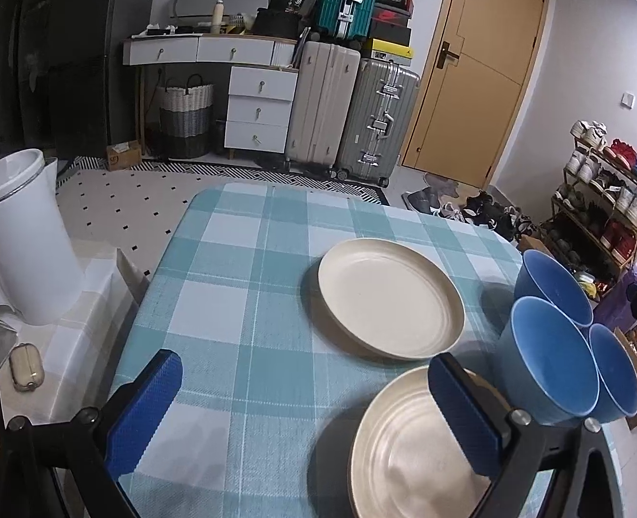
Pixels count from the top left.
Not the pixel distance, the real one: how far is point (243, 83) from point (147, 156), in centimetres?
100 cm
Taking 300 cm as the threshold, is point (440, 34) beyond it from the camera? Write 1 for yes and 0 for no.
0
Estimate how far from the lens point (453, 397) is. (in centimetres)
9 cm
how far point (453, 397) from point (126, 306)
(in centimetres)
67 cm
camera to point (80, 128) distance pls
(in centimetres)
151 cm
